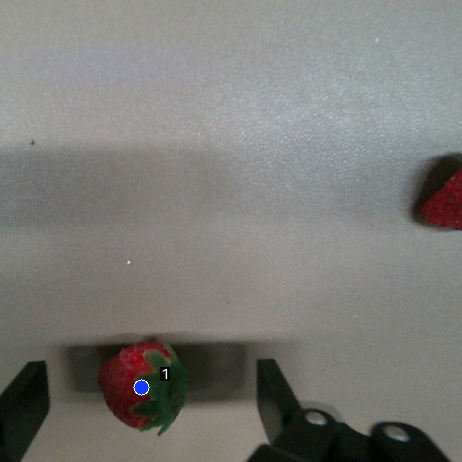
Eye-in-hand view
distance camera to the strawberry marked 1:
14 centimetres.
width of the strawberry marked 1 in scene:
3 centimetres.
